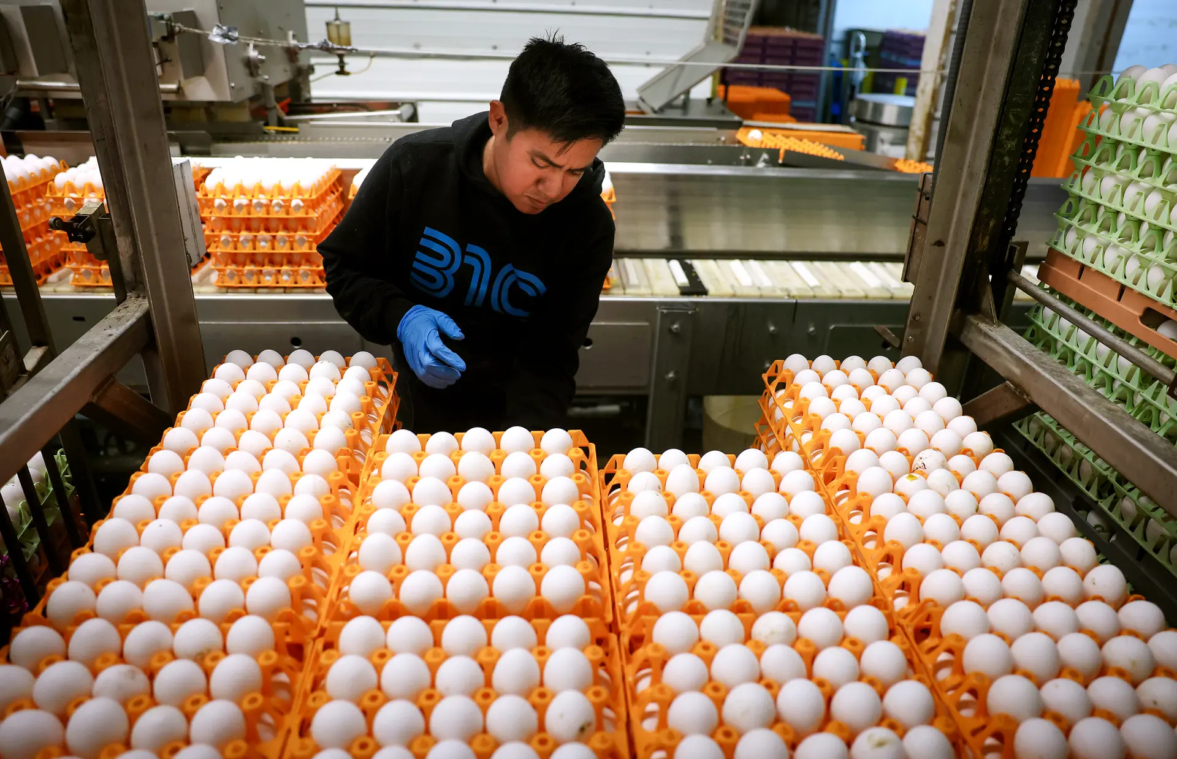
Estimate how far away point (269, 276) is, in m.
2.48
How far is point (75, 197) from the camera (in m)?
2.38
